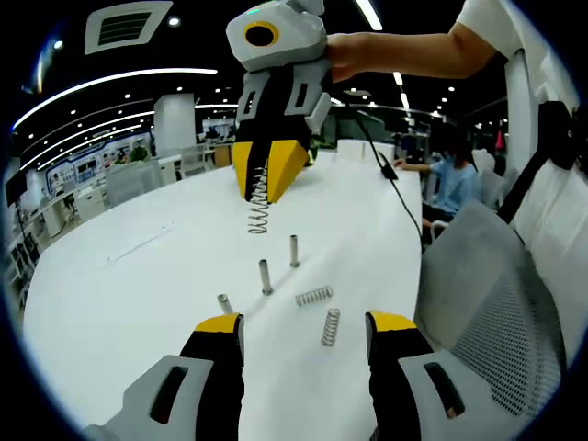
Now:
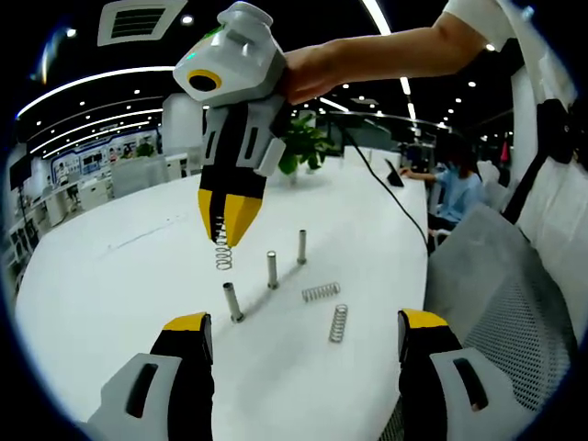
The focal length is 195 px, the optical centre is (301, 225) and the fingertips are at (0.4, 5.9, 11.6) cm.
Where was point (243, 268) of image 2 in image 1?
[238, 277]
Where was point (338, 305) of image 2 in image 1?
[330, 309]
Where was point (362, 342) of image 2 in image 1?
[353, 346]
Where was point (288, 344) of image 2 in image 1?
[282, 349]
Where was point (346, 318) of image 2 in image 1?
[338, 322]
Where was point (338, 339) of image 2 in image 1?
[330, 343]
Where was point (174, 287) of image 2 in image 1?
[174, 297]
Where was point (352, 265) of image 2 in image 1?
[345, 266]
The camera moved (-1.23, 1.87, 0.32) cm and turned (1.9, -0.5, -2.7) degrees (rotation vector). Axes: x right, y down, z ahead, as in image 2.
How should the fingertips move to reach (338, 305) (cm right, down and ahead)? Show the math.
Same point in image 1: (330, 309)
Lens distortion: too large to triangulate
Estimated depth ≈ 23.8 cm
Right of the camera ≈ 4.9 cm
Down from the camera ≈ 10.6 cm
Offset = (right, down, depth) - fingertips = (4.9, 10.6, 23.8) - (0.4, 5.9, 11.6) = (4.5, 4.7, 12.2) cm
Between the fingers? no
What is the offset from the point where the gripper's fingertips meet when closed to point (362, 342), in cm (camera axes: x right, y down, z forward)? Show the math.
Same point in image 1: (353, 346)
Lens distortion: too large to triangulate
Estimated depth ≈ 19.0 cm
Right of the camera ≈ 7.1 cm
Down from the camera ≈ 13.7 cm
Offset = (right, down, depth) - fingertips = (7.1, 13.7, 19.0) - (0.4, 5.9, 11.6) = (6.7, 7.8, 7.4) cm
Between the fingers? no
